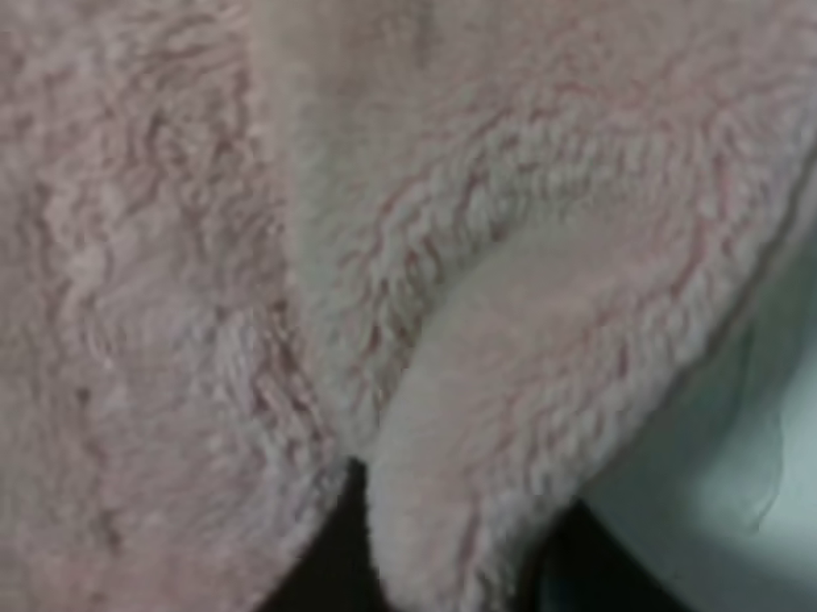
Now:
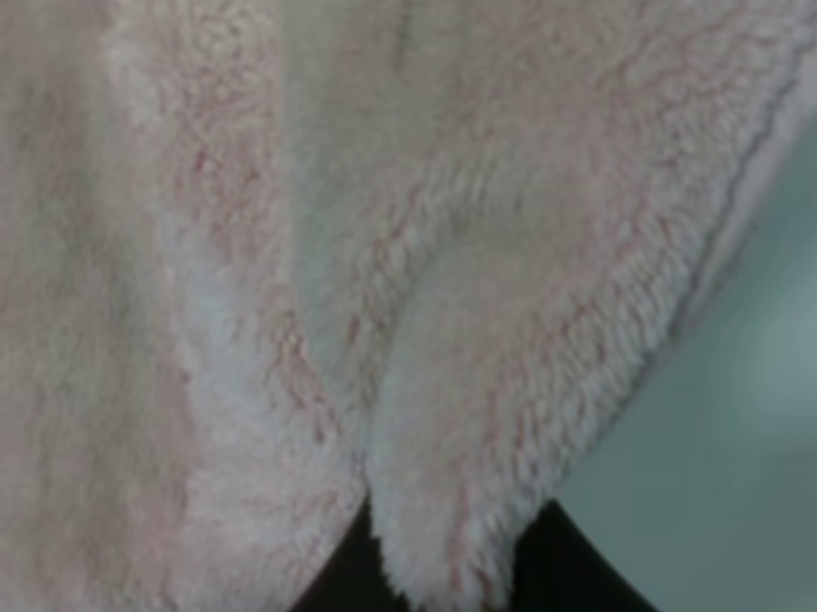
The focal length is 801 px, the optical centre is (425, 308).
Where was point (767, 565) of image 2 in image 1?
out of view
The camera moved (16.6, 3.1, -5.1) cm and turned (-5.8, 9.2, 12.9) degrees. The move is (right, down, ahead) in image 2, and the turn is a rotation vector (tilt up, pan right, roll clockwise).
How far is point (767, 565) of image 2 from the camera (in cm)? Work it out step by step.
Same point in image 1: out of view, so can't triangulate
Estimated depth: about 22.7 cm
